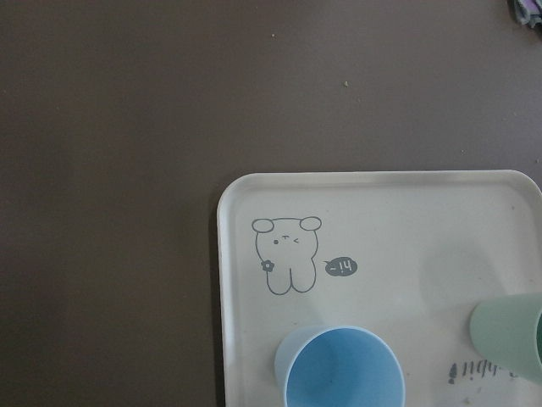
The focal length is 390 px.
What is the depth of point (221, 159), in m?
0.33
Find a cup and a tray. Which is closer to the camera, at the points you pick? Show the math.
Cup: at (505, 322), depth ≈ 30.5 cm
Tray: at (395, 254), depth ≈ 34.6 cm
Compare the depths: 30.5 < 34.6
Closer to the camera: cup
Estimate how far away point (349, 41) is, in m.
0.38
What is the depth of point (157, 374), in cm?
29.5
